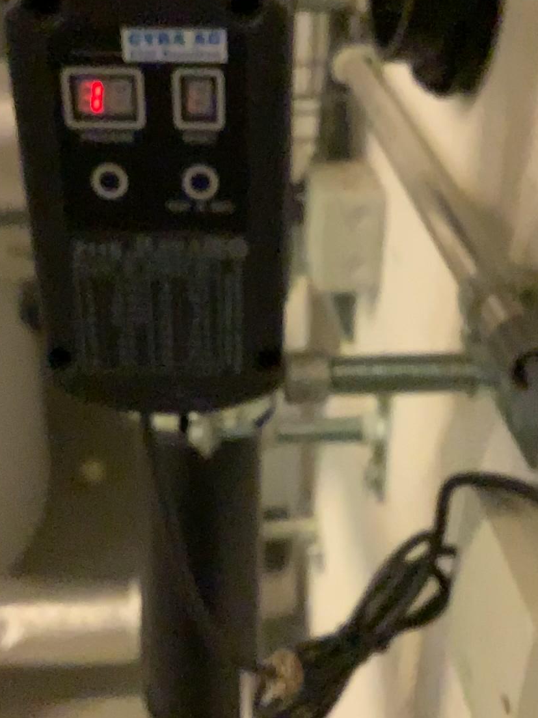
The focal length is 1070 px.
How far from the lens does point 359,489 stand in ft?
3.10

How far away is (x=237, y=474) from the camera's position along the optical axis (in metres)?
0.49

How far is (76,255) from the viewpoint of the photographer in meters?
0.30

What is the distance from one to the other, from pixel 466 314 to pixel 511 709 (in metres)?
0.20

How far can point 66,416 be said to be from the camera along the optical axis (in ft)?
5.35

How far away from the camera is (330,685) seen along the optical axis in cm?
45

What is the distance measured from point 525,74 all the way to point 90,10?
0.86ft

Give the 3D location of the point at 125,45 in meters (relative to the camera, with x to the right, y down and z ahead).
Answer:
(-0.04, -0.08, 0.27)

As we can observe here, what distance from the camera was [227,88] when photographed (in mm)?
269

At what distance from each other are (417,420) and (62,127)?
47cm

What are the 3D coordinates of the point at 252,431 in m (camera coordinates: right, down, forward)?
(-0.01, 0.04, 0.52)

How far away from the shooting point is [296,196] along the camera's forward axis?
1.01ft

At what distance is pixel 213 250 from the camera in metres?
0.29

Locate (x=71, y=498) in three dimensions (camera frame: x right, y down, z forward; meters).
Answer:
(-0.32, 0.23, 1.74)

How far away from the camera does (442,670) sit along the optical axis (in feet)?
2.11
